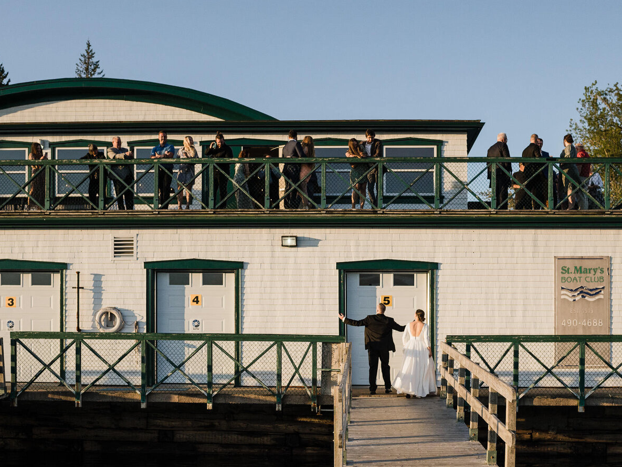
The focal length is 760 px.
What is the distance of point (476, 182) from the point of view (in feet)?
54.0

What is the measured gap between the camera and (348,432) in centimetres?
1187

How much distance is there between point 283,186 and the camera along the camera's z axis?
17.8 metres

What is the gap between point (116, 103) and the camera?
20.9 metres

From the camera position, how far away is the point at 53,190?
60.1 feet

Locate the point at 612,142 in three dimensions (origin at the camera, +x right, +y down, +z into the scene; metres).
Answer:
(16.45, -4.96, 40.95)

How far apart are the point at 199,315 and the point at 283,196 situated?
3252mm

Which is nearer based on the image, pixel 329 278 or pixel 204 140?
pixel 329 278

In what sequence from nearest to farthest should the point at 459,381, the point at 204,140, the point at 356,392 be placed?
the point at 459,381 → the point at 356,392 → the point at 204,140

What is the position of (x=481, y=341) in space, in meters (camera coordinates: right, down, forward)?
(3.32, 2.10, 14.78)

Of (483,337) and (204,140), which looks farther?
(204,140)

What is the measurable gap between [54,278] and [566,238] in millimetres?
11281

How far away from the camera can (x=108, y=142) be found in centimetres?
1980

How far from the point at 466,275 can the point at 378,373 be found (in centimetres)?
292

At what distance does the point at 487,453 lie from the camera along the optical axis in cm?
1029

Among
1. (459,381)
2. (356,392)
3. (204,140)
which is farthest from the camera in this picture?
(204,140)

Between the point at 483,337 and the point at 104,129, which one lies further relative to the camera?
the point at 104,129

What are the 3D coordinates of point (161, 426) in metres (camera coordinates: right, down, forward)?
(-3.16, 4.08, 16.29)

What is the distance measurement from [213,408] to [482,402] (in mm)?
5380

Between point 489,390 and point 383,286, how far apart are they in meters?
6.47

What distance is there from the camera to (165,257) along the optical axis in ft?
55.0

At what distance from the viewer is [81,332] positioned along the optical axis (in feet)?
50.3

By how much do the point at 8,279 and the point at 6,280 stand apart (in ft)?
0.17
